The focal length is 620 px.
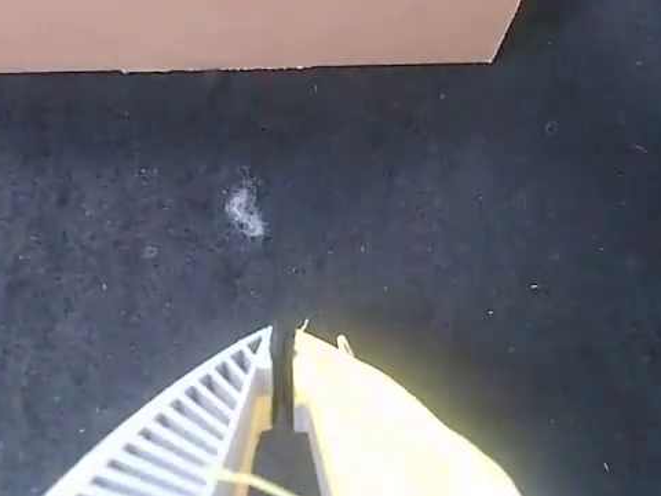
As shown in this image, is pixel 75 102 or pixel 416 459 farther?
pixel 75 102

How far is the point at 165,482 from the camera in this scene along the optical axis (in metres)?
0.09

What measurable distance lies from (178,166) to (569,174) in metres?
0.11

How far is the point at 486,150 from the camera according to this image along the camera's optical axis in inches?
6.87

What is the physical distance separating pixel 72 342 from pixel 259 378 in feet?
0.23

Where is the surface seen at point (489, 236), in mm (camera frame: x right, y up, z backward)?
(43, 3, -167)

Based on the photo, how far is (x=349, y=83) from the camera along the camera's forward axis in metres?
0.18

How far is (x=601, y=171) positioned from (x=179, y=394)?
0.13m

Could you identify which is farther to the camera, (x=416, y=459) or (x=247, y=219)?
(x=247, y=219)

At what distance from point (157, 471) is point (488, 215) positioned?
0.11m

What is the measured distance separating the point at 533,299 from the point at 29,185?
140mm

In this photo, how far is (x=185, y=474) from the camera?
9.0cm

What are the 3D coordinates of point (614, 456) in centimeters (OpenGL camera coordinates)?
(6.8, -5.0, -14.6)

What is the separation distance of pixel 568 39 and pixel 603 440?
11.5 centimetres

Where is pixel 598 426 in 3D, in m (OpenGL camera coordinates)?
(0.065, -0.043, -0.149)

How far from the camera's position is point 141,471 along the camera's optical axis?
0.09 metres

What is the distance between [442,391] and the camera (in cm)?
15.5

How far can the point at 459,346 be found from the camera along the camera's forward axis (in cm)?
15.8

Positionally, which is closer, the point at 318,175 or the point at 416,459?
the point at 416,459

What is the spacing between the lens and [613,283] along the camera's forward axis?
161 millimetres

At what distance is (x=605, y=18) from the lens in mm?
186
